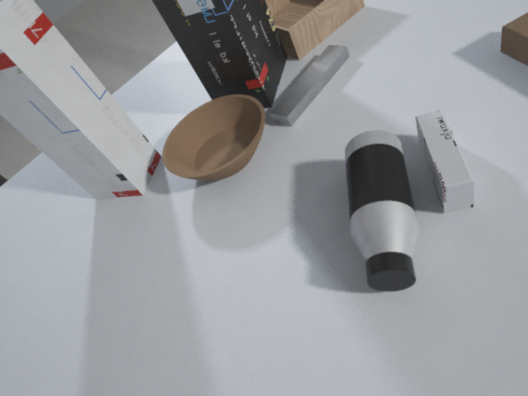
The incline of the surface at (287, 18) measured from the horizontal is 0°.
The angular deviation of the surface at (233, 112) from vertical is 36°.
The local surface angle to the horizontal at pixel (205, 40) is 90°.
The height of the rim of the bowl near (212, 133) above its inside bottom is 27 mm.
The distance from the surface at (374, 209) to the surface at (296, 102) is 192 mm.
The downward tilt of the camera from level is 45°.
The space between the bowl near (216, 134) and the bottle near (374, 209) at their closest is 85 mm.
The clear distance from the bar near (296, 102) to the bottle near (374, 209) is 100 mm.
